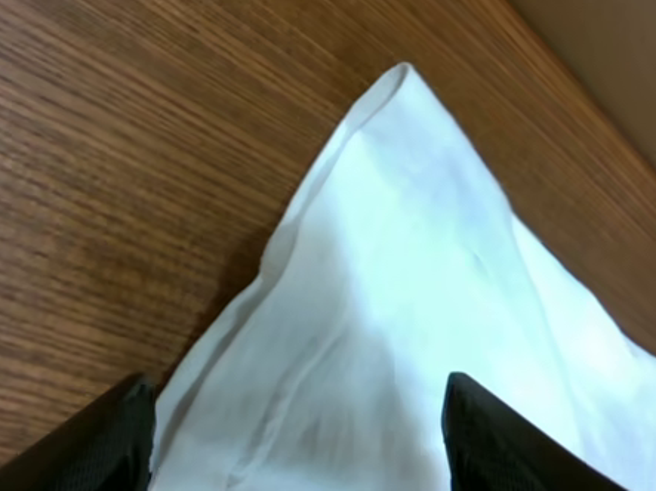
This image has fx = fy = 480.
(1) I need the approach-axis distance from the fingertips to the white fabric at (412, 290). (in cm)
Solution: roughly 6.2 centimeters
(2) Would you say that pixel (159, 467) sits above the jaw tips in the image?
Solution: no
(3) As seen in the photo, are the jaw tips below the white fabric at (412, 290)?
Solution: yes
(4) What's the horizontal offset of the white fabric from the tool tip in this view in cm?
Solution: right by 3.7 centimeters
